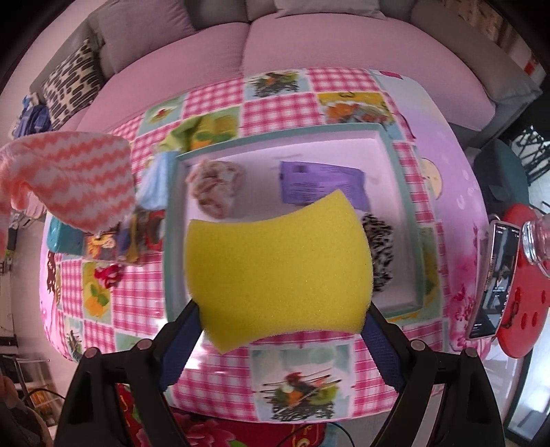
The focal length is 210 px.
**Question:** What's the distance to the white tray at x=398, y=172 from the camera position, in cm? Digits only.
**Answer:** 21.2

**Question:** Please identify which of point x=261, y=77 and point x=237, y=239 is nearest the camera.
**Answer:** point x=237, y=239

**Question:** Distance from camera: which is greater, the yellow sponge at x=278, y=271 or point x=354, y=381?
**Answer:** point x=354, y=381

